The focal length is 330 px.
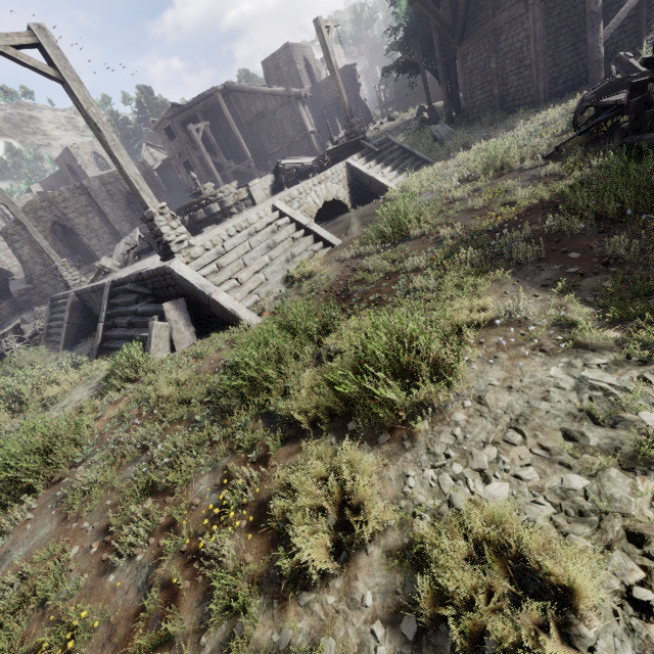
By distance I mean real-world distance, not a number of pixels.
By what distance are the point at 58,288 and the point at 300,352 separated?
30.7 m

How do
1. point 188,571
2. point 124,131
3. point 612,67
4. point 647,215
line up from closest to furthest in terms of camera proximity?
point 188,571
point 647,215
point 612,67
point 124,131

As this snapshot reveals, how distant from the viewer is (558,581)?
1.67 meters

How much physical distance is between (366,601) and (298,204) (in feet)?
32.7

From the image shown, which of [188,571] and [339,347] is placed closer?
[188,571]

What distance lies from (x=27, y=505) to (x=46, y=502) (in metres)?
0.23

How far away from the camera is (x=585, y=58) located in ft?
47.6

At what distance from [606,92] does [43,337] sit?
21.1 meters

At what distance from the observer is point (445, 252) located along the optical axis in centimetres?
556

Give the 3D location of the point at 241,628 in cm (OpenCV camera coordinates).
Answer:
(-57, 202, 219)

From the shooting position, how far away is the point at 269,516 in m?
2.83

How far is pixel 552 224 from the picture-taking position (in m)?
4.93

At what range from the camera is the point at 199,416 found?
4.51m

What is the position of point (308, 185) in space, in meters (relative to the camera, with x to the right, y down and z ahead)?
(-0.61, -4.56, 10.55)

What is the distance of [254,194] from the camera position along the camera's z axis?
12.4 m

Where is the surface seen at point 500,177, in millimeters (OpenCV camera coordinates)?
(4391, -3795, 8289)

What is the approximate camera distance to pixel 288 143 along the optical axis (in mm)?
28812

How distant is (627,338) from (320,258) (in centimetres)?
629

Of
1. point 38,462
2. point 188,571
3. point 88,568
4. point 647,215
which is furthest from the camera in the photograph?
point 38,462

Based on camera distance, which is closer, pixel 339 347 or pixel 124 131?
pixel 339 347

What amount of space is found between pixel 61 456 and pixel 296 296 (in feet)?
15.7

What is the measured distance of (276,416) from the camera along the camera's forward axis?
13.0 ft

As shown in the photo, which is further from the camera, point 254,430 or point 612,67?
point 612,67
